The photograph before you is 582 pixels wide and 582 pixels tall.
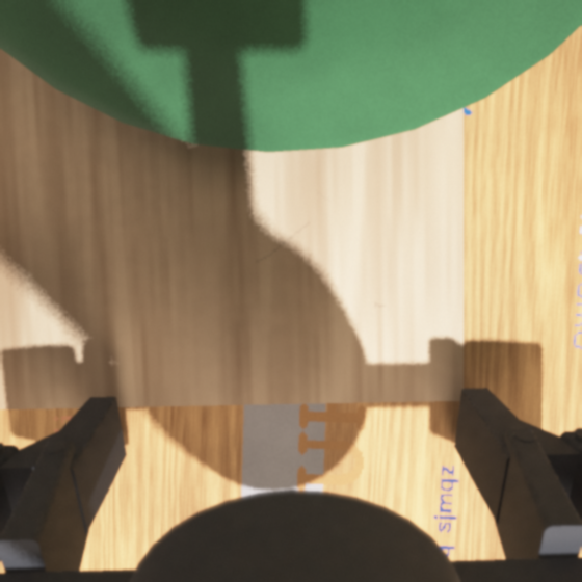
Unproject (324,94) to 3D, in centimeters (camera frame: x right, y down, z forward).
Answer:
(0.9, -5.5, 12.5)

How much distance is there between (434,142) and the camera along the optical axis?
0.139 m

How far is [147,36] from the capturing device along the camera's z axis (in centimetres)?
12.6

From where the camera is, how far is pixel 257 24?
0.129 metres

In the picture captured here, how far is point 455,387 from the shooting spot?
0.471ft

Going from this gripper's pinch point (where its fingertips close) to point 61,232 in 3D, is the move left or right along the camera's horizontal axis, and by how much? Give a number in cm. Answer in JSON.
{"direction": "left", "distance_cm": 7.2}

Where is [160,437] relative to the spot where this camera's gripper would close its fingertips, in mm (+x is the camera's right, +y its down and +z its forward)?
(-42, 7, 7)

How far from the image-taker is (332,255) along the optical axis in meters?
0.141

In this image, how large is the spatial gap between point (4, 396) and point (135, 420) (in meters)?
0.043

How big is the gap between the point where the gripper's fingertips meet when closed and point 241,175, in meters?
0.079

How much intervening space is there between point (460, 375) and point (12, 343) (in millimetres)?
144

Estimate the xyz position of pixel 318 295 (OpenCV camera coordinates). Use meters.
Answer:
(0.009, 0.001, 0.142)

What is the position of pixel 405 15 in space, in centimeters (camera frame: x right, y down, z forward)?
(3.2, -7.8, 12.7)

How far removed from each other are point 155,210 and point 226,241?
0.024 meters

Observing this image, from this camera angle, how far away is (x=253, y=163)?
14.0cm

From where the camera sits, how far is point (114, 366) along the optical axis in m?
0.144

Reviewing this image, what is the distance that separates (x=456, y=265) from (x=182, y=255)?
87 mm

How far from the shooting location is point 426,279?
0.464ft

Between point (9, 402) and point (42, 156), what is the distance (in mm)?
80

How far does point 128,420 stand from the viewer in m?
0.146

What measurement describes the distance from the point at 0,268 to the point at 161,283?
52mm
